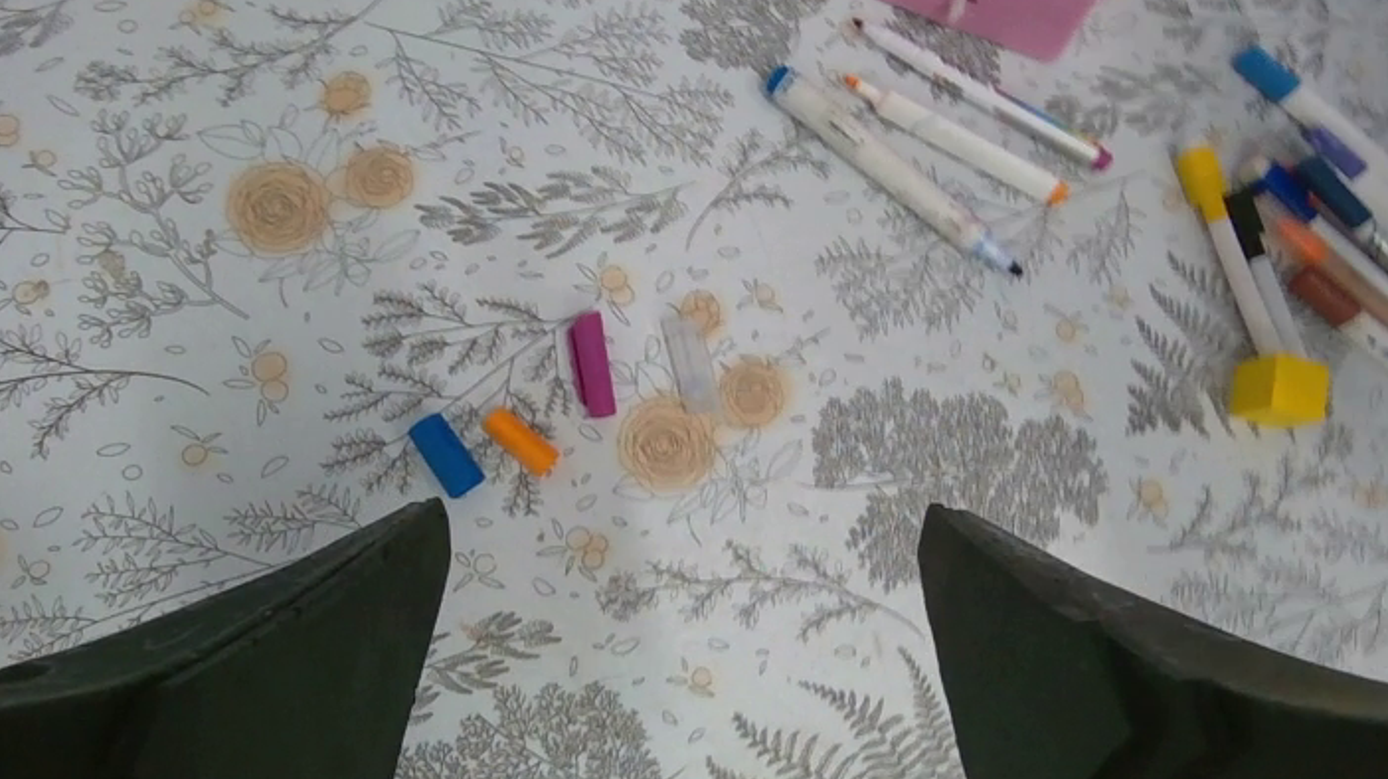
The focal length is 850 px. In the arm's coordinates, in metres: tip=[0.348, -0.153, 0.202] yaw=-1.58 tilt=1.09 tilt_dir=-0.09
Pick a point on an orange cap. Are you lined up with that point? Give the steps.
Orange cap: pixel (511, 432)
Where the gripper would land if lowered vertically: (614, 568)
Offset right in the picture ≈ -0.041 m
Offset up in the picture ≈ 0.052 m
Picture right, in the arm's axes = (cos(yaw), sin(yaw)) = (cos(-1.58), sin(-1.58)) = (-0.009, -1.000)
Picture up, in the arm's axes = (-sin(yaw), cos(yaw)) = (1.000, -0.009)
Move = offset right × picture right + offset up × picture up = -0.041 × (-0.009, -1.000) + 0.052 × (1.000, -0.009) = (0.052, 0.041) m
Target = tip + move = (0.348, -0.153) + (0.052, 0.041) = (0.400, -0.112) m
Distance to move = √(0.052² + 0.041²) = 0.066 m
Lined up (within 0.02 m)? 0.066 ≥ 0.02, so no
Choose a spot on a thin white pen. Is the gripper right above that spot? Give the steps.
Thin white pen: pixel (900, 111)
Where the gripper would land if lowered vertically: (614, 568)
Offset right in the picture ≈ 0.121 m
Offset up in the picture ≈ 0.201 m
Picture right, in the arm's axes = (cos(yaw), sin(yaw)) = (cos(-1.58), sin(-1.58)) = (-0.009, -1.000)
Picture up, in the arm's axes = (-sin(yaw), cos(yaw)) = (1.000, -0.009)
Move = offset right × picture right + offset up × picture up = 0.121 × (-0.009, -1.000) + 0.201 × (1.000, -0.009) = (0.200, -0.123) m
Target = tip + move = (0.348, -0.153) + (0.200, -0.123) = (0.548, -0.276) m
Distance to move = √(0.200² + (-0.123)²) = 0.235 m
Lined up (within 0.02 m)? 0.235 ≥ 0.02, so no
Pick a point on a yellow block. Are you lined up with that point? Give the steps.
Yellow block: pixel (1278, 392)
Where the gripper would land if lowered vertically: (614, 568)
Offset right in the picture ≈ 0.278 m
Offset up in the picture ≈ 0.075 m
Picture right, in the arm's axes = (cos(yaw), sin(yaw)) = (cos(-1.58), sin(-1.58)) = (-0.009, -1.000)
Picture up, in the arm's axes = (-sin(yaw), cos(yaw)) = (1.000, -0.009)
Move = offset right × picture right + offset up × picture up = 0.278 × (-0.009, -1.000) + 0.075 × (1.000, -0.009) = (0.072, -0.279) m
Target = tip + move = (0.348, -0.153) + (0.072, -0.279) = (0.420, -0.432) m
Distance to move = √(0.072² + (-0.279)²) = 0.288 m
Lined up (within 0.02 m)? 0.288 ≥ 0.02, so no
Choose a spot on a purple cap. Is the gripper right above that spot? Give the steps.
Purple cap: pixel (592, 368)
Where the gripper would land if lowered vertically: (614, 568)
Offset right in the picture ≈ -0.012 m
Offset up in the picture ≈ 0.077 m
Picture right, in the arm's axes = (cos(yaw), sin(yaw)) = (cos(-1.58), sin(-1.58)) = (-0.009, -1.000)
Picture up, in the arm's axes = (-sin(yaw), cos(yaw)) = (1.000, -0.009)
Move = offset right × picture right + offset up × picture up = -0.012 × (-0.009, -1.000) + 0.077 × (1.000, -0.009) = (0.077, 0.011) m
Target = tip + move = (0.348, -0.153) + (0.077, 0.011) = (0.425, -0.142) m
Distance to move = √(0.077² + 0.011²) = 0.078 m
Lined up (within 0.02 m)? 0.078 ≥ 0.02, so no
